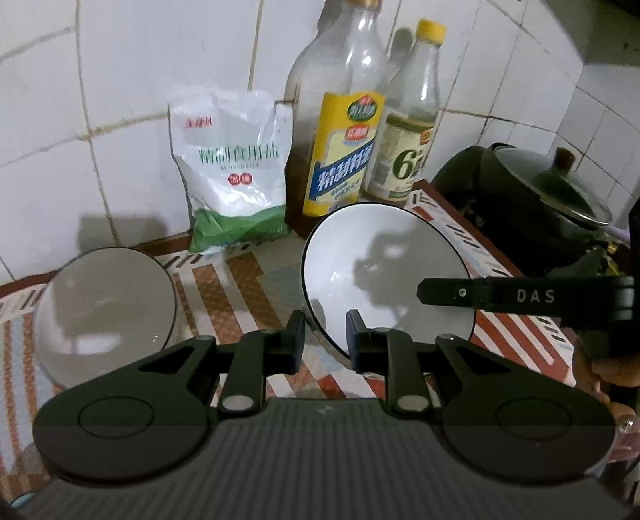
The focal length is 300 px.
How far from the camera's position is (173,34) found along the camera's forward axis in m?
0.165

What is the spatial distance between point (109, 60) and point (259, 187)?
179mm

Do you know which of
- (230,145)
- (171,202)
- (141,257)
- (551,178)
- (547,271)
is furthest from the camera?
(547,271)

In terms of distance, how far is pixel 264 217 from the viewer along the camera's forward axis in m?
0.275

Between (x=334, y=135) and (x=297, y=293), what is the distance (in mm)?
144

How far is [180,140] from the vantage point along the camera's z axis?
22.6cm

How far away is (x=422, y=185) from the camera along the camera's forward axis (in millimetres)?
460

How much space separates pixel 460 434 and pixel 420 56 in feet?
1.062

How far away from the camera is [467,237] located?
0.387 metres

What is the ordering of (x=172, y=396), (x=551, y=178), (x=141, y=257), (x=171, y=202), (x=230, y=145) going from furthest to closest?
(x=551, y=178) → (x=171, y=202) → (x=230, y=145) → (x=141, y=257) → (x=172, y=396)

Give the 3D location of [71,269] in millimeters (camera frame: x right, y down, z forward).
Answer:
(-194, 18, 169)

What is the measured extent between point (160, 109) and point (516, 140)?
2.433 ft

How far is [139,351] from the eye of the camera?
19.4 centimetres

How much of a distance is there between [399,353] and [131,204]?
0.900 feet

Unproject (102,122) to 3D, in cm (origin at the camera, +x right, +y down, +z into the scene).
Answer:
(-18.0, -10.1, 17.9)

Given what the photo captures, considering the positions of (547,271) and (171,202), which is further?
(547,271)

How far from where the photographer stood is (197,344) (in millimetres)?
86

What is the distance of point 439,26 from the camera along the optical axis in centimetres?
22.6

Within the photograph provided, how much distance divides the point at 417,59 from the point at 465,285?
23.9 centimetres

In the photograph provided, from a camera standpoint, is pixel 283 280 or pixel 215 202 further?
pixel 283 280

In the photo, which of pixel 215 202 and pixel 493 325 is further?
pixel 493 325

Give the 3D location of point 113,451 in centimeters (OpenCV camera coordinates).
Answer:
(-4.1, 4.0, 3.7)

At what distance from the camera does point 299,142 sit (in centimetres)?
27.0
